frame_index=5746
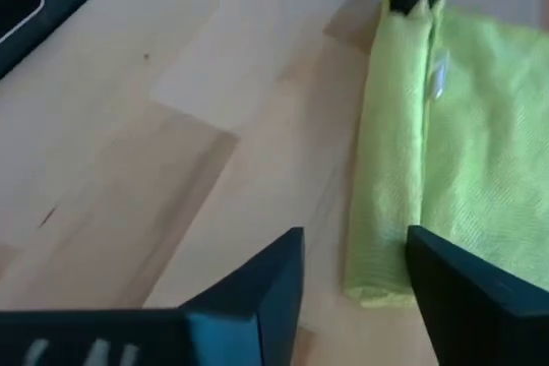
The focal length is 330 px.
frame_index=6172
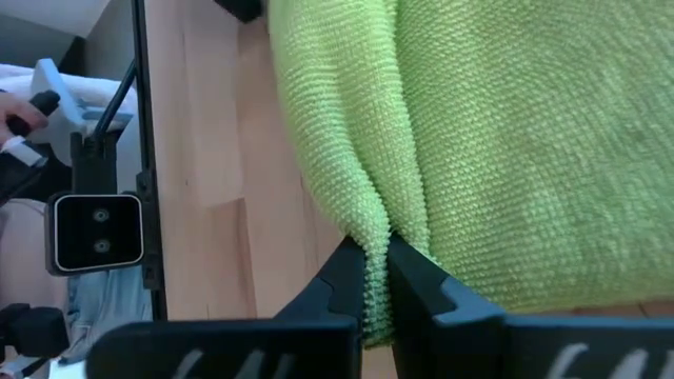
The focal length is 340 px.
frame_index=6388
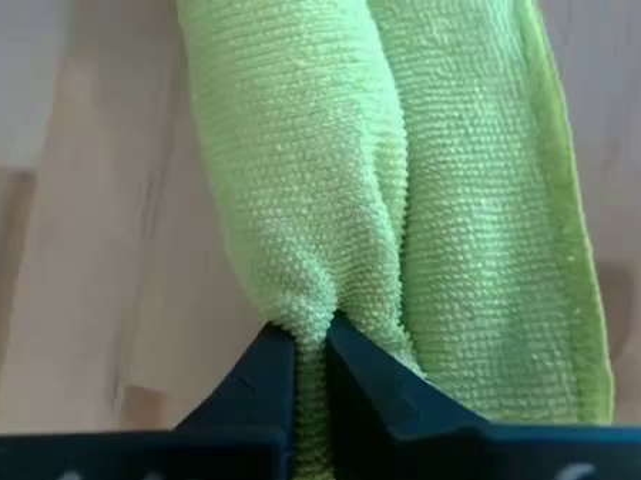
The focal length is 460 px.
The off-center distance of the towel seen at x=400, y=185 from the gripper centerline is 20 mm to the right.
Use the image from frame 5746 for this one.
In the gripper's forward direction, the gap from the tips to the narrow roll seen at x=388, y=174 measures 13 mm.
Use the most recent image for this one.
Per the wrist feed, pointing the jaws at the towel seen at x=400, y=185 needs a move up.
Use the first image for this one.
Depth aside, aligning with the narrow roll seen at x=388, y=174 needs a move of 12 mm to the right and 19 mm up.
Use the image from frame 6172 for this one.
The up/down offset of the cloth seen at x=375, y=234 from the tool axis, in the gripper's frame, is 11 mm up.
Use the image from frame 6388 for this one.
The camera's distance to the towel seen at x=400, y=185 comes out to 100 mm.
